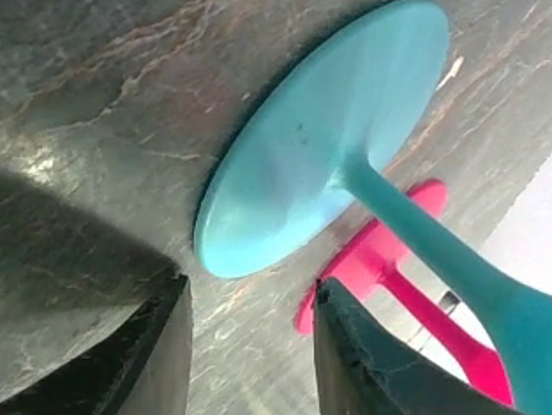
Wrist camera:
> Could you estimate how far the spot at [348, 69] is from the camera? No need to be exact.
13 centimeters.
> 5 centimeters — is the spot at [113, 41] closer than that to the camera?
No.
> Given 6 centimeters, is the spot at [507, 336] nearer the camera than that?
No.
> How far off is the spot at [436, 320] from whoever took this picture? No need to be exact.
24 centimeters.
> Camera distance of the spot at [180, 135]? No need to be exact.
11 centimeters.
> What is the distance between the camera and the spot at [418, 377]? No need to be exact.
9 centimeters.
